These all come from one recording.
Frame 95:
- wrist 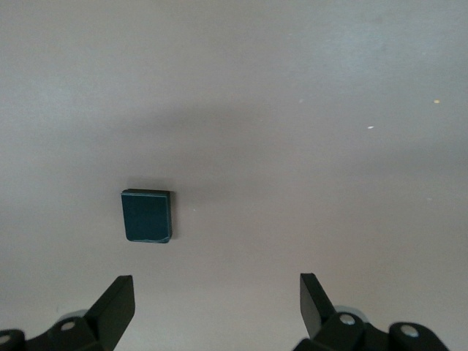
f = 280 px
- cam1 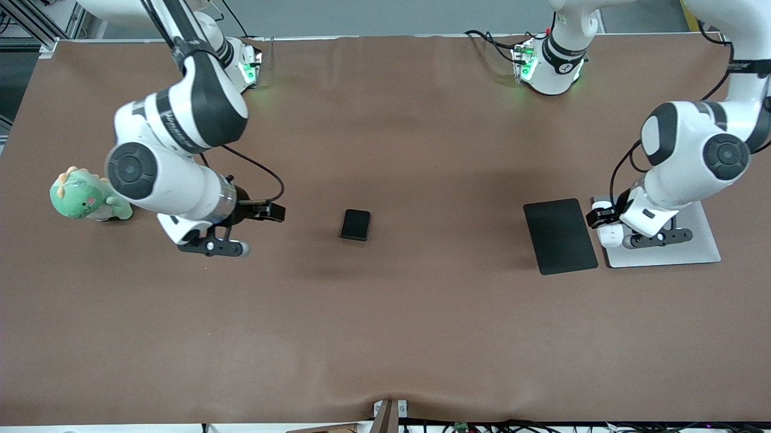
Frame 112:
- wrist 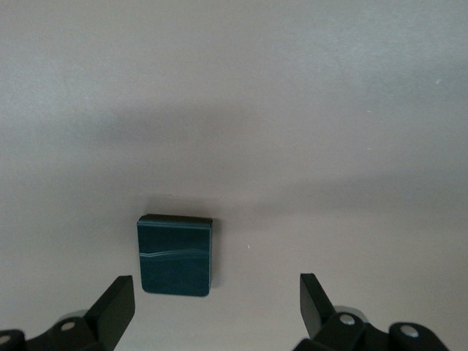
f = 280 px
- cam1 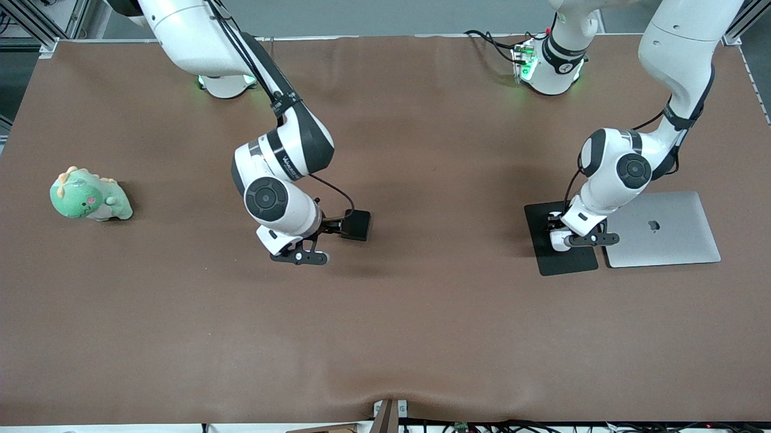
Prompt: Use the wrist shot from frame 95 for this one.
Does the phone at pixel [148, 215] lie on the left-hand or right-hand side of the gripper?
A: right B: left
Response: B

